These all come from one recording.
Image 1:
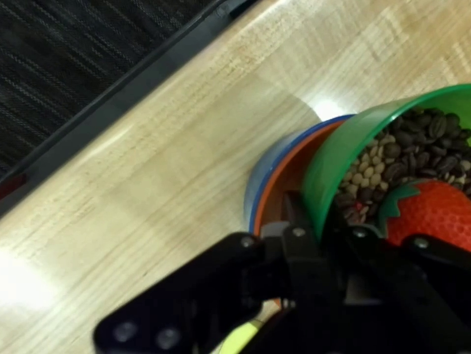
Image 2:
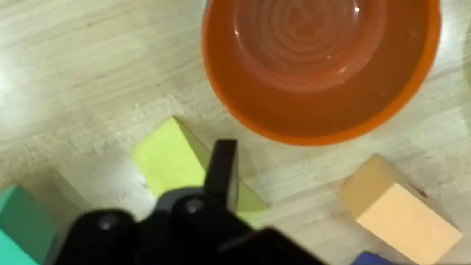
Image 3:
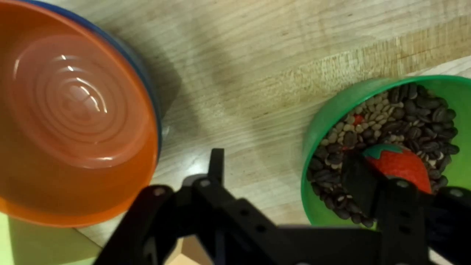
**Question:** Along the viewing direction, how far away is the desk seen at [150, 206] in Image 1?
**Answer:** around 21.3 cm

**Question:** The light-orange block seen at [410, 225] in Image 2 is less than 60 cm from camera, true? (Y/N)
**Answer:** Y

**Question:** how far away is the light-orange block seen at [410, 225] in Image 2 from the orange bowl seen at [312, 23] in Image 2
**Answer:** around 14.8 cm

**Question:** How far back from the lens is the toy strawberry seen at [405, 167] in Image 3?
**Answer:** around 15.2 cm

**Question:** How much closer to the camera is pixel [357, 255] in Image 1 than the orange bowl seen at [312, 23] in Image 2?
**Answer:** 15.9 cm

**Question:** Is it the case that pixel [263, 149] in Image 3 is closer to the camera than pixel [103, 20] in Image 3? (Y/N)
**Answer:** N

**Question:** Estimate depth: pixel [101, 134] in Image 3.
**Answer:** around 18.5 cm

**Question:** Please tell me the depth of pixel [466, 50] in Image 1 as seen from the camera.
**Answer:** around 25.4 cm

